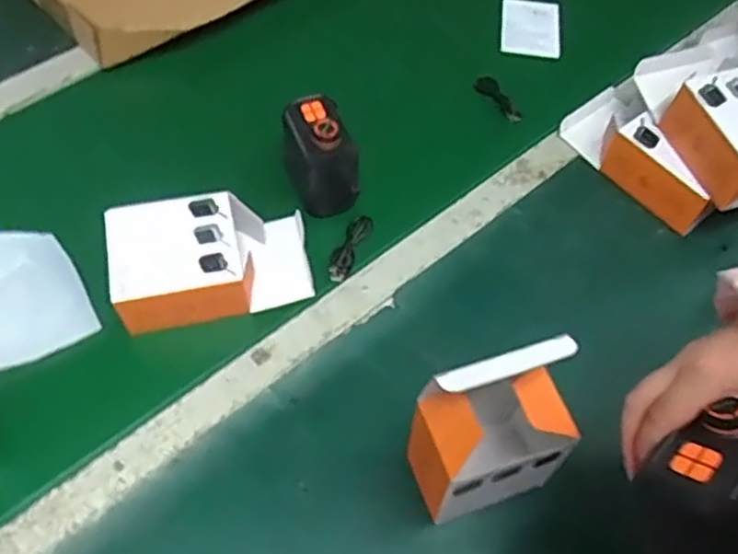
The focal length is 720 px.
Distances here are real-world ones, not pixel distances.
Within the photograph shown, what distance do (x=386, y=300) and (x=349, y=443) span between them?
140 mm

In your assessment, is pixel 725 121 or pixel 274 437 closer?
pixel 274 437

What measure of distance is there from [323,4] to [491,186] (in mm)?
316

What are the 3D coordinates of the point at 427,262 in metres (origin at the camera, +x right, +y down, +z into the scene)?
(0.057, -0.014, 0.702)

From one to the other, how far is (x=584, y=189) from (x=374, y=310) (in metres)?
0.262

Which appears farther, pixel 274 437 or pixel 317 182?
pixel 317 182

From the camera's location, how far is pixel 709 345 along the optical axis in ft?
1.324

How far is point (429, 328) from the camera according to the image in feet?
2.149

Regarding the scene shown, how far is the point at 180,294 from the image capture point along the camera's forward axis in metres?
0.611

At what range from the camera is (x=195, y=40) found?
0.781 m

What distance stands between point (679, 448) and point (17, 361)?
1.716 ft

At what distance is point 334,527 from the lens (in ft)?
1.865

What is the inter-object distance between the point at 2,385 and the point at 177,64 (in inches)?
15.15

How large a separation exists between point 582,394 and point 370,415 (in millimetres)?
189

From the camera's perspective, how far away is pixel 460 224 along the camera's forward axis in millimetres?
721

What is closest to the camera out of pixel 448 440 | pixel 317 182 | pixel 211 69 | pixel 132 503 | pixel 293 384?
pixel 448 440

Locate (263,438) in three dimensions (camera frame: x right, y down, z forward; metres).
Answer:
(-0.087, 0.133, 0.590)

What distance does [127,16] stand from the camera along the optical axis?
3.289ft

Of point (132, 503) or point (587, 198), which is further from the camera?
point (587, 198)

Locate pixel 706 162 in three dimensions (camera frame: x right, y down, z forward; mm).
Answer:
(307, -104, 653)

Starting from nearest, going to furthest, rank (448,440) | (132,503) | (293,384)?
(448,440) < (132,503) < (293,384)

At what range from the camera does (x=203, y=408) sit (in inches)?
23.94

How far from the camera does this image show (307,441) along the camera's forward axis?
23.45 inches
